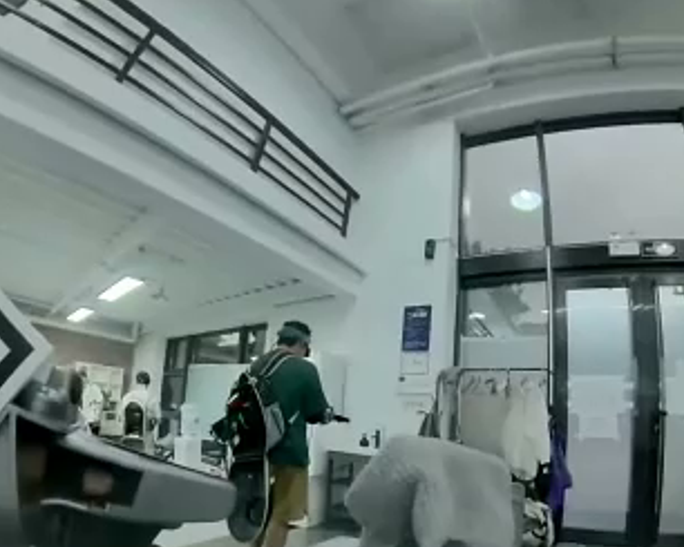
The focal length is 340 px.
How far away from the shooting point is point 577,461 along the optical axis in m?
2.014

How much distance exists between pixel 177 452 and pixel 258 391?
344.4 cm

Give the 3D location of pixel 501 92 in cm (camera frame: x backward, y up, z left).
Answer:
(-368.2, 224.3, -172.3)

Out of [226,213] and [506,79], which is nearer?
[226,213]

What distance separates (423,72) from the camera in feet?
13.222

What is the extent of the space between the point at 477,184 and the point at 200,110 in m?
2.854

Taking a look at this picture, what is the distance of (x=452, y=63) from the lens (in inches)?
149.12

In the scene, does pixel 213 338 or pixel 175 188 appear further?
pixel 213 338

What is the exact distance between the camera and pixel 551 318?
103.97 inches

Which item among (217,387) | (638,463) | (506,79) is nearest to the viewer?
(638,463)

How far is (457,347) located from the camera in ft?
10.070

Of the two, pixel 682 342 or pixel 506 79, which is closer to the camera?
pixel 682 342

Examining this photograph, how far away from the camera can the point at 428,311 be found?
3.133 metres

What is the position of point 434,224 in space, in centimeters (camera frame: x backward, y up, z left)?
(-350.5, 53.7, -93.8)

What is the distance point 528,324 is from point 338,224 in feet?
7.754

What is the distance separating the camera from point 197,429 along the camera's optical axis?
183.34 inches

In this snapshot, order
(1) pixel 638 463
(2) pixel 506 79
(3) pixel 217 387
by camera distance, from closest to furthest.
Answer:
(1) pixel 638 463, (2) pixel 506 79, (3) pixel 217 387

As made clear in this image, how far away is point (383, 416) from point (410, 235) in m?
1.906

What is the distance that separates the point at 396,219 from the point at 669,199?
284.3cm

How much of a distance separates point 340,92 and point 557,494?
16.083ft

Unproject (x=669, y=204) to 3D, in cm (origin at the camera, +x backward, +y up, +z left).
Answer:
(-237.1, 91.4, -299.8)

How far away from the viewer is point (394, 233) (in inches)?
148.52

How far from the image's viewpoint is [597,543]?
159.0 cm
